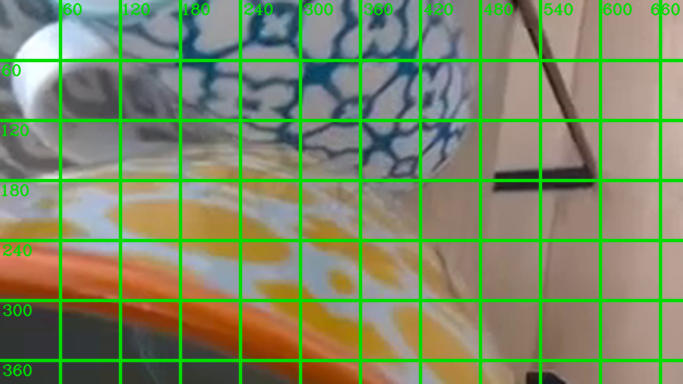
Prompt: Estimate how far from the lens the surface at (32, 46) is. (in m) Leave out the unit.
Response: 0.196

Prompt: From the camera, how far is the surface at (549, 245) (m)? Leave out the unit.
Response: 0.375

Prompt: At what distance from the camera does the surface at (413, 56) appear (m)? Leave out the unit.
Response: 0.199

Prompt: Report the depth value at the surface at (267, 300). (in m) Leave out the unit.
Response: 0.072

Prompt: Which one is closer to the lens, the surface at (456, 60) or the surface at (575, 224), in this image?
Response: surface at (456, 60)

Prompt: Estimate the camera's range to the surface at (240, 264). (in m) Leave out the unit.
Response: 0.079

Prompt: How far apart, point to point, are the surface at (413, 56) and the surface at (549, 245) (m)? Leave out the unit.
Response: 0.204

